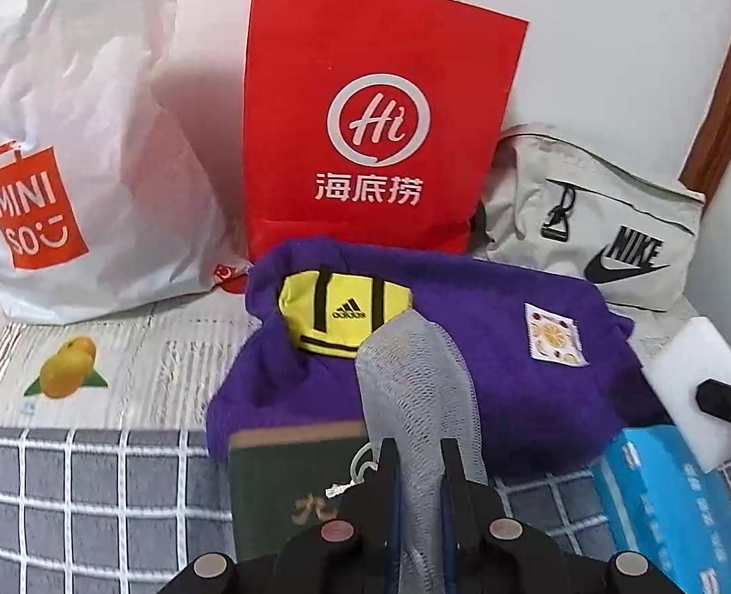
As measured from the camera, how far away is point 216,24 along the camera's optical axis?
333 millimetres

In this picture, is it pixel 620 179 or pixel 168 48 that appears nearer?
pixel 168 48

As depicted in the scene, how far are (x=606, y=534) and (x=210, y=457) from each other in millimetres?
274

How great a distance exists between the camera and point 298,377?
0.288m

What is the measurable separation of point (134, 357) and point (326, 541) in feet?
0.964

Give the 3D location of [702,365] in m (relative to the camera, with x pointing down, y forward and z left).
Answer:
(0.032, 0.168, -0.185)

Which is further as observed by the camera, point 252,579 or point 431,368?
point 431,368

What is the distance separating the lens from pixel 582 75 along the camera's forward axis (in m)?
0.439

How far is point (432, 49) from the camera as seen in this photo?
28.7cm

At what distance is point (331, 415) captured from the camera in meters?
0.272

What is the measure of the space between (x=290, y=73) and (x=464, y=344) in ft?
0.895

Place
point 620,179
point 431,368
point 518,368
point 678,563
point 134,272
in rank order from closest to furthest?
1. point 431,368
2. point 678,563
3. point 134,272
4. point 518,368
5. point 620,179

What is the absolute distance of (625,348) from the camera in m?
0.334

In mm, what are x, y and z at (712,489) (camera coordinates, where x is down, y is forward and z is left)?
(128, 185, -241)

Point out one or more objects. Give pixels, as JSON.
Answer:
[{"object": "white mesh cloth", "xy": [418, 391]}]

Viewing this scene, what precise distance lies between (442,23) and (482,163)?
0.462 feet

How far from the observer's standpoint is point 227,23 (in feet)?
1.098

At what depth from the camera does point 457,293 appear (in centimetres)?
39.9
